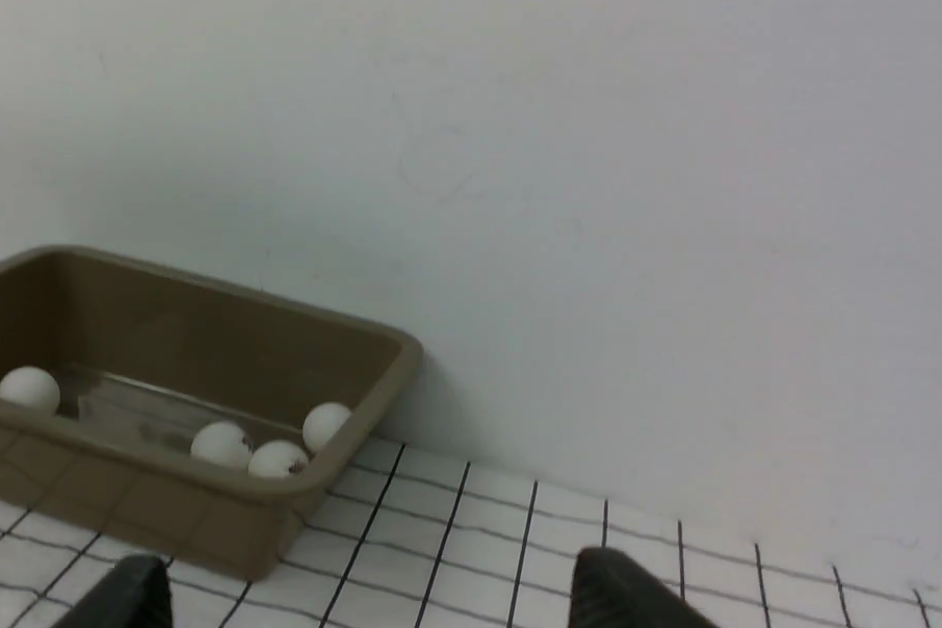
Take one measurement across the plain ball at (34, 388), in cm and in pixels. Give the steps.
Physical span ≈ 3.8 cm
Edges: (3, 378), (60, 397)
Apparent span = √((60 − 3)² + (397 − 378)²) = 60 px
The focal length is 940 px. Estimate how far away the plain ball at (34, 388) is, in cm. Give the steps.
Depth = focal length × physical span / apparent span = 940 × 3.8 / 60 = 59.5 cm
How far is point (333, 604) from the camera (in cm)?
52.1
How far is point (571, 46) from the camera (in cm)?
52.6
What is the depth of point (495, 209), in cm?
58.5
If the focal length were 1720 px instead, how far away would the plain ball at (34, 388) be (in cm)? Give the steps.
Depth = focal length × physical span / apparent span = 1720 × 3.8 / 60 = 108.9 cm
